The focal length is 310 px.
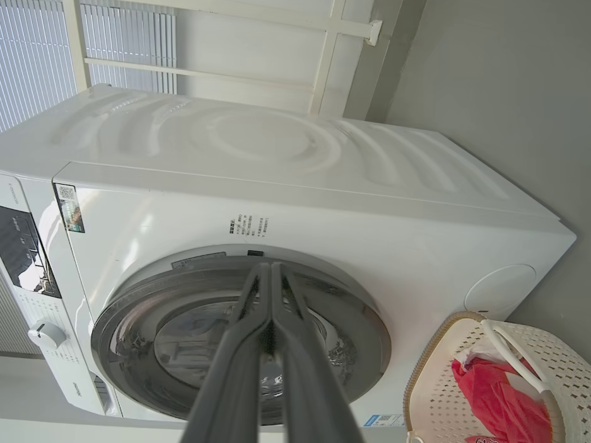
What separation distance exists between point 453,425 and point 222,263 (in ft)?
1.656

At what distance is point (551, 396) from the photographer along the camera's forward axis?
338 millimetres

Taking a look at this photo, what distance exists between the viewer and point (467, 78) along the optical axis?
69.8 centimetres

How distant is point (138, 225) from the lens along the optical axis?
1.184 feet

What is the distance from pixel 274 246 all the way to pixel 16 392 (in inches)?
79.28

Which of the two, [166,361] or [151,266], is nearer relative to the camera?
[151,266]

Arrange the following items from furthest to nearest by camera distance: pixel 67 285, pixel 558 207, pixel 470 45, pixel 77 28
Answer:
pixel 77 28, pixel 470 45, pixel 558 207, pixel 67 285

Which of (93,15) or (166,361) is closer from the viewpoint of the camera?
(166,361)

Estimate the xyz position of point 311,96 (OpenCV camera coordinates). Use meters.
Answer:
(0.054, -0.451, 1.125)

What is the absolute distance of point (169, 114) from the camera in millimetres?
552

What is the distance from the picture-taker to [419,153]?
23.26 inches

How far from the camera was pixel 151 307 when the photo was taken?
15.64 inches

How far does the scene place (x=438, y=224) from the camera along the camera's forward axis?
0.398 m

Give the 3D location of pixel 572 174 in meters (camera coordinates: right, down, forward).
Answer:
(0.388, -0.067, 0.468)

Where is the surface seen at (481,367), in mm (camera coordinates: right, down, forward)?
(257, 203, 454)

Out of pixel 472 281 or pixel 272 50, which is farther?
pixel 272 50

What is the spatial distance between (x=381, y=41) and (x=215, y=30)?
53.3 centimetres

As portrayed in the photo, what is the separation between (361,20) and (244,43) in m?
0.393

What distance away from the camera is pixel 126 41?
3.223 feet

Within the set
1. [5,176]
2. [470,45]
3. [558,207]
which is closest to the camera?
[5,176]

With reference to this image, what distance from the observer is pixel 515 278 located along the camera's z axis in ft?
1.513

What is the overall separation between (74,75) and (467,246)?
1.270m

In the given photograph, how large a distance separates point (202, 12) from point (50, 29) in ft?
1.678
